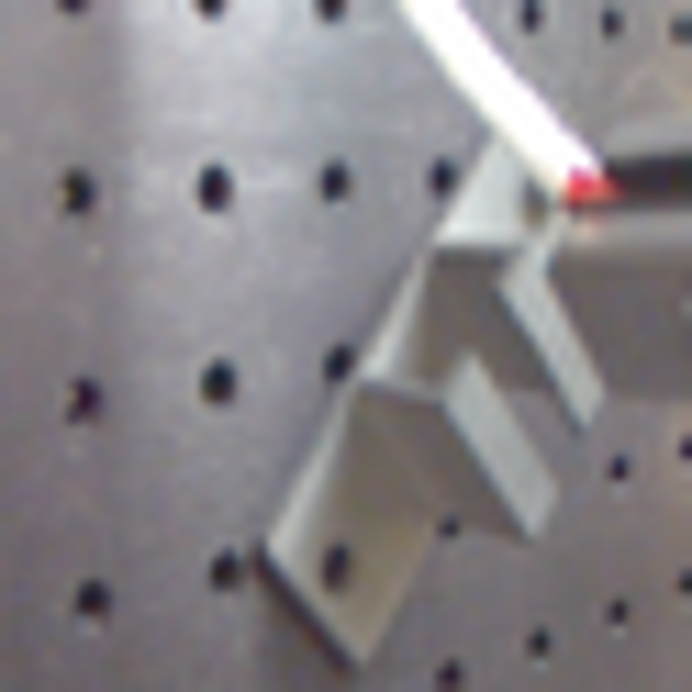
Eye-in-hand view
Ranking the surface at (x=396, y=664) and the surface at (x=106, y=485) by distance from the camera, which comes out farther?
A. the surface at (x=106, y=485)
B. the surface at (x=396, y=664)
B. the surface at (x=396, y=664)
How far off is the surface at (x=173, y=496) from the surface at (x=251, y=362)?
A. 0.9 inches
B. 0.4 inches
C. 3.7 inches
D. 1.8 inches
A. 0.9 inches
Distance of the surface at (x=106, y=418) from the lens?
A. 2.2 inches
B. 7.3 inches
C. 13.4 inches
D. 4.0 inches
B. 7.3 inches
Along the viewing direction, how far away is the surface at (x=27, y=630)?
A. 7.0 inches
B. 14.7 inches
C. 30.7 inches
A. 7.0 inches
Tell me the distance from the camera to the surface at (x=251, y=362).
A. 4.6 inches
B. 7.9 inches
B. 7.9 inches
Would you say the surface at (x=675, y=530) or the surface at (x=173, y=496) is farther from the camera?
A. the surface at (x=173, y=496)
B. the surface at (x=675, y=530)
B. the surface at (x=675, y=530)
